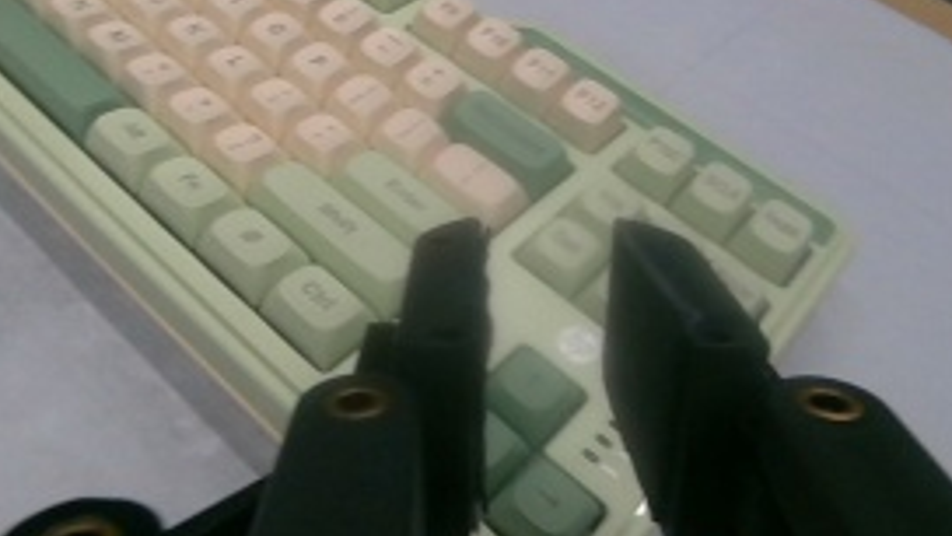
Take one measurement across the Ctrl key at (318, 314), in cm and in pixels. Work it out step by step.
Real span ≈ 1.6 cm
Edge pixels: (292, 341), (344, 289)
Apparent span = √((344 − 292)² + (341 − 289)²) = 74 px
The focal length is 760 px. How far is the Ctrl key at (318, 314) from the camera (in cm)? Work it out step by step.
Depth = focal length × real span / apparent span = 760 × 1.6 / 74 = 16.4 cm
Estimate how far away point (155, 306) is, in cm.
18.5
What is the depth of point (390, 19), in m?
0.249
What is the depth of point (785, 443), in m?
0.067
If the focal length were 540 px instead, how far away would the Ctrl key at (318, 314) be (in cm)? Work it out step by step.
Depth = focal length × real span / apparent span = 540 × 1.6 / 74 = 11.7 cm
